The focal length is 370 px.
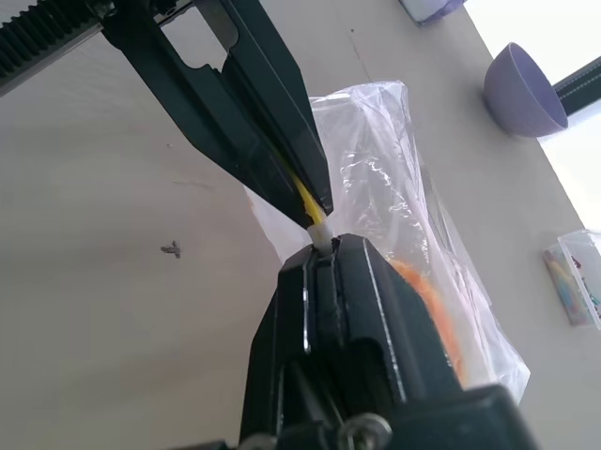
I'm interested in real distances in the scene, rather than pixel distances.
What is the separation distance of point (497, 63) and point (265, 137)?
514 mm

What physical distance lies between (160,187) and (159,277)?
41 millimetres

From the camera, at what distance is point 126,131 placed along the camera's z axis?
165 millimetres

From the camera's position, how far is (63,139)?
14.6cm

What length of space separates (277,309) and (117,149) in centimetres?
12.6

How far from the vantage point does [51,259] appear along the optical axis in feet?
0.437

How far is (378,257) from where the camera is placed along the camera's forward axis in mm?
77

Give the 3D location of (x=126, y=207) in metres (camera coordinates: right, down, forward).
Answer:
(-0.072, -0.007, 0.156)

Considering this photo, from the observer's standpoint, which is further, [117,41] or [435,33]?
[435,33]

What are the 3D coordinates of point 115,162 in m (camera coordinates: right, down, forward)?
(-0.077, -0.027, 0.159)

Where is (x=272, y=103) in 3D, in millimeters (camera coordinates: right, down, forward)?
(-6, -30, 91)

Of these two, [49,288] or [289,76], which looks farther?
[49,288]

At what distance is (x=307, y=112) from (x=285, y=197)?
23mm

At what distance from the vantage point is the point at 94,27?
0.092 meters

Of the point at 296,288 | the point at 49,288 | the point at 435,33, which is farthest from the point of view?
the point at 435,33

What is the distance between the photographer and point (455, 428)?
0.046 meters

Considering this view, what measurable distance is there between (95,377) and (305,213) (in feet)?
0.329

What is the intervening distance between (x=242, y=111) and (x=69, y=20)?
4.6 cm

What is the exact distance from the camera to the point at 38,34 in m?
0.089

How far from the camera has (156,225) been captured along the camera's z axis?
163 millimetres

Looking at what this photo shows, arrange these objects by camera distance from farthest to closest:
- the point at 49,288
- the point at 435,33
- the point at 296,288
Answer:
the point at 435,33
the point at 49,288
the point at 296,288

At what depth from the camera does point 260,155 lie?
0.095m
